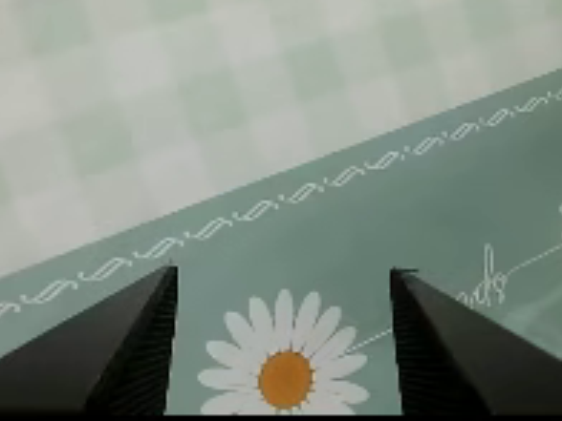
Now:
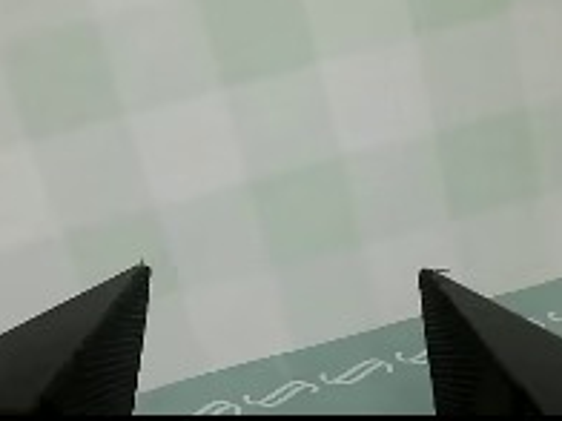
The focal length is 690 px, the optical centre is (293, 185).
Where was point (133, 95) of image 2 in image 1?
[101, 29]
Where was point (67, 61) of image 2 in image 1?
[59, 7]
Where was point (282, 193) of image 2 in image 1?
[197, 89]
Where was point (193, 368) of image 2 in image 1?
[149, 213]
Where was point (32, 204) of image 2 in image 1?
[35, 100]
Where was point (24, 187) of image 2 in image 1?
[30, 88]
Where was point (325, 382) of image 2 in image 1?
[237, 218]
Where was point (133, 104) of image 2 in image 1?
[101, 34]
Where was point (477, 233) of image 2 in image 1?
[316, 112]
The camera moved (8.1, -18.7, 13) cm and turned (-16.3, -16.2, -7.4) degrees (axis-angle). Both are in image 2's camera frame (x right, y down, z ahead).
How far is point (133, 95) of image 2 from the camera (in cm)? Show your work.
In image 1: (101, 29)
Lens distortion: small
Corrected for the turn = (101, 29) rotated by (16.3, 16.2, 7.4) degrees = (328, -202)
Shift in y = -202 - 95 = -297 px
Pixels from centre = -202 - 185 = -387 px
Depth = (focal length * move down - pixels from centre * move ahead) / shift = (690 * (-18.7) - (-387) * 13) / (-297) = (-12903 - (-5031)) / (-297) = -7872 / (-297) = 26.5 cm
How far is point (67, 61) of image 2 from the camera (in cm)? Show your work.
In image 1: (59, 7)
Lens distortion: small
Corrected for the turn = (59, 7) rotated by (16.3, 16.2, 7.4) degrees = (287, -229)
Shift in y = -229 - 61 = -290 px
Pixels from centre = -229 - 185 = -414 px
Depth = (focal length * move down - pixels from centre * move ahead) / shift = (690 * (-18.7) - (-414) * 13) / (-290) = (-12903 - (-5382)) / (-290) = -7521 / (-290) = 25.9 cm
